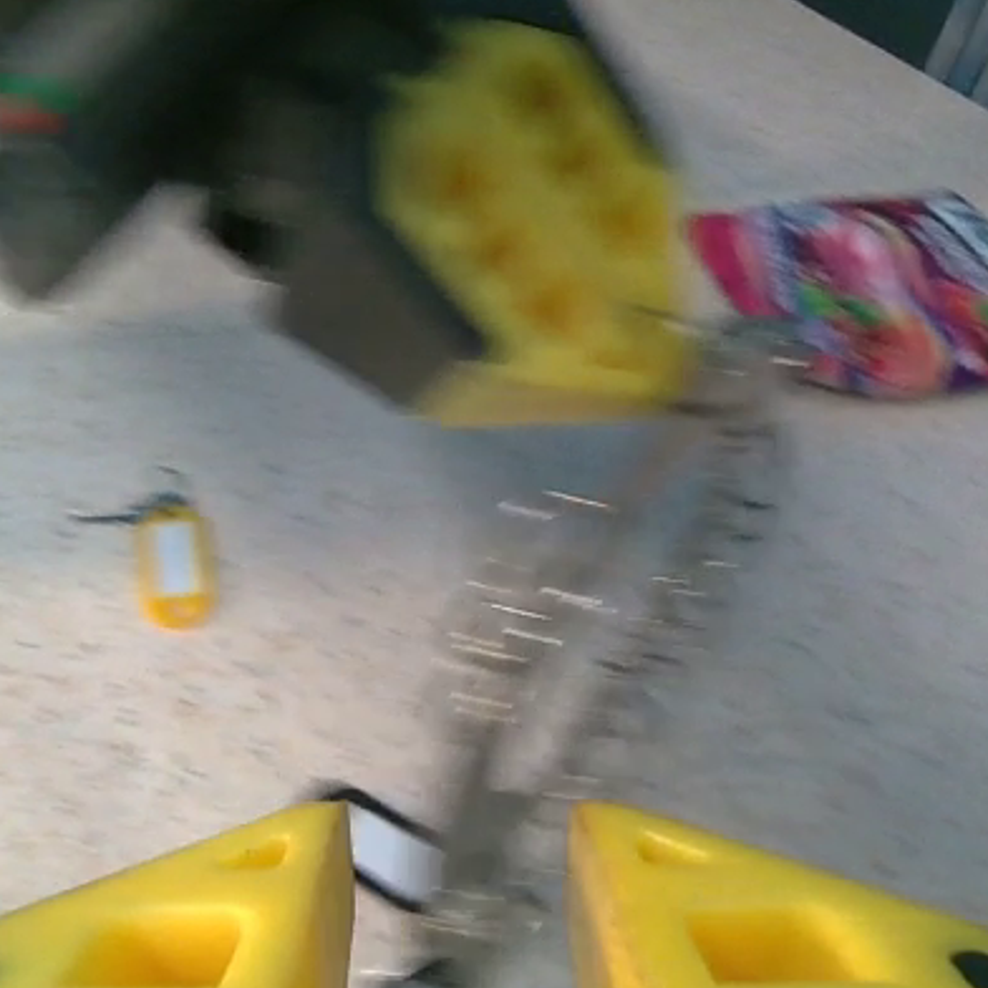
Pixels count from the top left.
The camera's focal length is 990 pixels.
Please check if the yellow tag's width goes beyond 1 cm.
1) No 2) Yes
2
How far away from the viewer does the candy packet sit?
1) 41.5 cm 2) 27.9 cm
1
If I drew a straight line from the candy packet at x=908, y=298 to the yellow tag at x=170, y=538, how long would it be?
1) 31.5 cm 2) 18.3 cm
1
